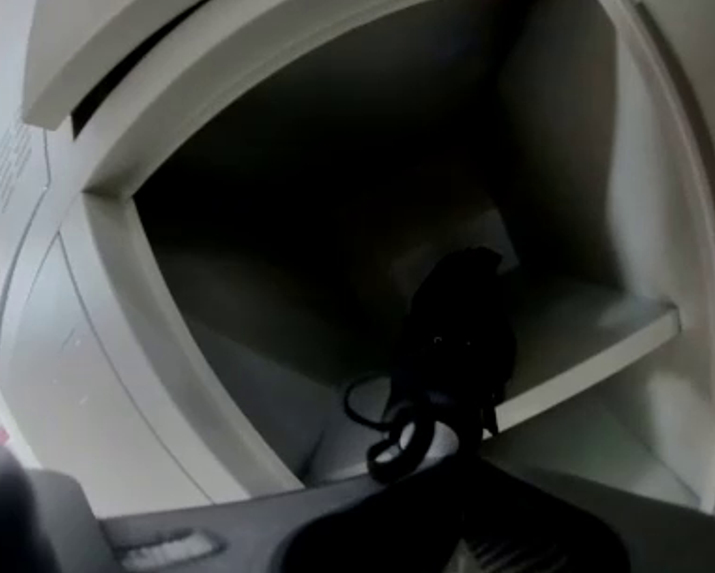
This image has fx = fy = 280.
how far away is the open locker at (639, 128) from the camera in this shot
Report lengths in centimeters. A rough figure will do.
9

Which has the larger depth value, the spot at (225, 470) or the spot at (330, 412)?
spot at (330, 412)

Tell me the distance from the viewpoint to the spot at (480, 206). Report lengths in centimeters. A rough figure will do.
44

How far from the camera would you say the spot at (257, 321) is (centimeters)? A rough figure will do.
25

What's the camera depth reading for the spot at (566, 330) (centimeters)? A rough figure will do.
17

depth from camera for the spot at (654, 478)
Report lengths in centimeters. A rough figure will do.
14

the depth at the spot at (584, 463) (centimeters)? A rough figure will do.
21

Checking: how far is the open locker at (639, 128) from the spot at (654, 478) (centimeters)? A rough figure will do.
33

